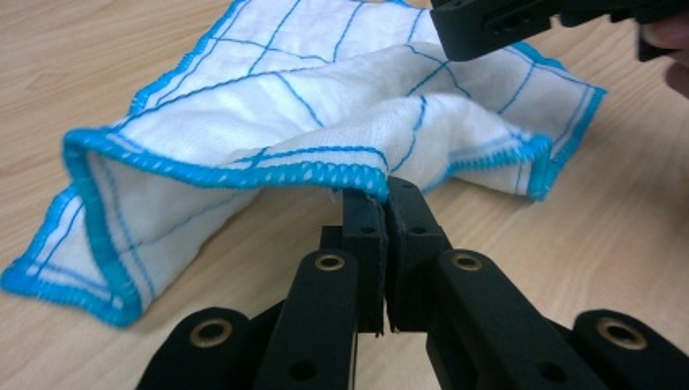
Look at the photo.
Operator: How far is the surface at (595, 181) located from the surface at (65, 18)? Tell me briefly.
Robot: roughly 0.350 metres
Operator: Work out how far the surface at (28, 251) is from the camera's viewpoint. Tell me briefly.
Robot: Estimated at 0.144 metres.
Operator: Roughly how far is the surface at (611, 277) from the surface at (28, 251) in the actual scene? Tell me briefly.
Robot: Looks like 0.256 metres.
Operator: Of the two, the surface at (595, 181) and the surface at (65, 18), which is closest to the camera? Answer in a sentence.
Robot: The surface at (595, 181) is closer to the camera.
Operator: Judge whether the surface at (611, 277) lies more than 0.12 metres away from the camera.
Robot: Yes.
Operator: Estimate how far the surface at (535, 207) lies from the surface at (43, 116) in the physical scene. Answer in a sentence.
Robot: It's about 0.264 metres.
